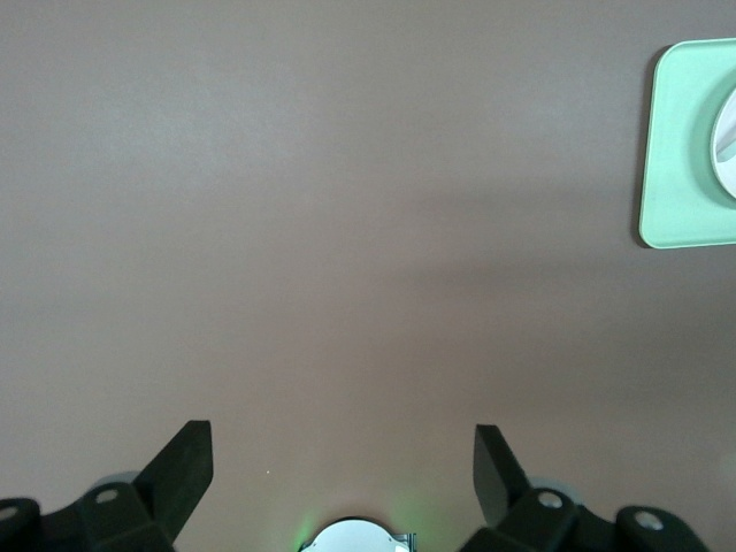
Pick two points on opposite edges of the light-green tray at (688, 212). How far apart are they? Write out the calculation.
Physical size ≈ 26.7 cm
Edge pixels: (687, 41), (687, 245)
Size in pixels = 245 - 41 = 204 px
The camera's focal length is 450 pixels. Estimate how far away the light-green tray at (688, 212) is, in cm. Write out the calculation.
Distance from the camera = focal length * physical size / size in pixels = 450 * 26.7 / 204 = 58.9 cm
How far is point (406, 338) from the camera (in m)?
0.652
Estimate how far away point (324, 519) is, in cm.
72.5
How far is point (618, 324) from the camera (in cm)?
66.1
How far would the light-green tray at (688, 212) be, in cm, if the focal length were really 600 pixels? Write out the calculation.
Distance from the camera = focal length * physical size / size in pixels = 600 * 26.7 / 204 = 78.5 cm
